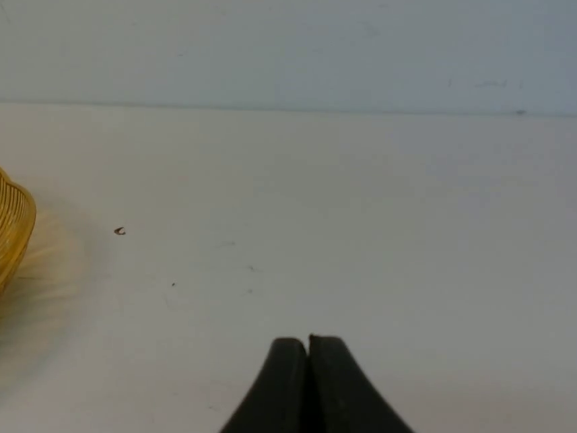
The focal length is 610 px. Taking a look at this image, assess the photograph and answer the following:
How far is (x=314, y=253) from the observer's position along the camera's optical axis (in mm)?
393

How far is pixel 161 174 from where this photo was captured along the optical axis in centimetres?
47.1

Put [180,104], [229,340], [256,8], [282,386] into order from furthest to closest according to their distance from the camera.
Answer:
1. [180,104]
2. [256,8]
3. [229,340]
4. [282,386]

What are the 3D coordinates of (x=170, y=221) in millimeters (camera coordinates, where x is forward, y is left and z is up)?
(423, 82, -3)

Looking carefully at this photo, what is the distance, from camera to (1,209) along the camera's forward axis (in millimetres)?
377

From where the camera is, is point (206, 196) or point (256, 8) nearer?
point (206, 196)

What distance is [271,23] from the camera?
52.6cm

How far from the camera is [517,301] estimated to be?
35.8 centimetres

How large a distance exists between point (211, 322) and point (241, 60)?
0.933 feet

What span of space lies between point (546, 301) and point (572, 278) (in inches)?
1.21

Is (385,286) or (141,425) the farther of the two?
(385,286)

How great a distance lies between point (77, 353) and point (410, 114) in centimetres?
35.9

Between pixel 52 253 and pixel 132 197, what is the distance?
0.245 ft

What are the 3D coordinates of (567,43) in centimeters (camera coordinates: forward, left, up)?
(52.6, -23.8, 14.8)

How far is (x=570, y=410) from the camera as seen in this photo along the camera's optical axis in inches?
11.66

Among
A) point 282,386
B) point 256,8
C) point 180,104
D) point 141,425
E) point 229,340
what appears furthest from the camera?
point 180,104

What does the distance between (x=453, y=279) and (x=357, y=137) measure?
0.18 metres

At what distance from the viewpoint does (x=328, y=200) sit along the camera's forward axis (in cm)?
44.2

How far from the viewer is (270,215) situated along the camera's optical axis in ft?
1.40

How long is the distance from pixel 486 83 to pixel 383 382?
340mm

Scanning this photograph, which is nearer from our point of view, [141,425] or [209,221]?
[141,425]

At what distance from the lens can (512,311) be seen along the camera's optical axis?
13.84 inches

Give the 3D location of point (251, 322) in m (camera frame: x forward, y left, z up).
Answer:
(0.343, 0.021, -0.060)
